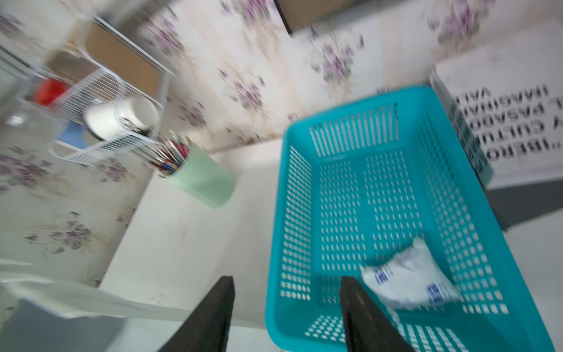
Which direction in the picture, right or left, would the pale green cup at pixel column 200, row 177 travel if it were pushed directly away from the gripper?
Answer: left
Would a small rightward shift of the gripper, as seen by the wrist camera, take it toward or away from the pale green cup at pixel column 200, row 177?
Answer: away from
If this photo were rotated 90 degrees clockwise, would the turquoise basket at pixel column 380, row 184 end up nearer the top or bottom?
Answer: bottom
